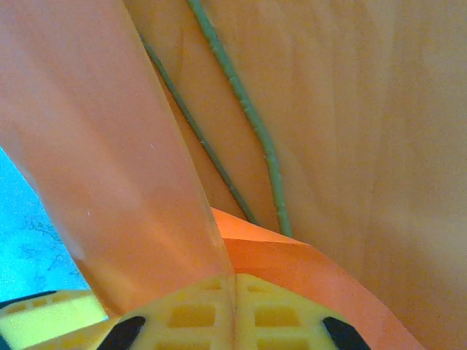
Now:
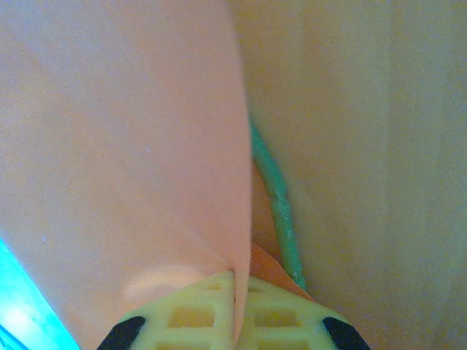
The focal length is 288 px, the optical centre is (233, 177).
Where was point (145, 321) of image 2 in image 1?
on the gripper
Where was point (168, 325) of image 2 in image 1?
on the gripper
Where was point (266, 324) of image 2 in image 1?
on the gripper
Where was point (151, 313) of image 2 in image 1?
on the gripper
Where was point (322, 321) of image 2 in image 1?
on the gripper
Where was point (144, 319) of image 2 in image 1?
on the gripper
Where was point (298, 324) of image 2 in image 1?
on the gripper
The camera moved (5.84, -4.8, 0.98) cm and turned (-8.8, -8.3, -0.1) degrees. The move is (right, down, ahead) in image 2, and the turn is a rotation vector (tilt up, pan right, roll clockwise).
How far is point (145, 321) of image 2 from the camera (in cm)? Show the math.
Same point in image 1: it moves with the camera, so can't triangulate
Depth by eye: about 6.2 cm
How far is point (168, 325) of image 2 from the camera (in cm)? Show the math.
Same point in image 1: it moves with the camera, so can't triangulate
Depth by eye: about 6.2 cm
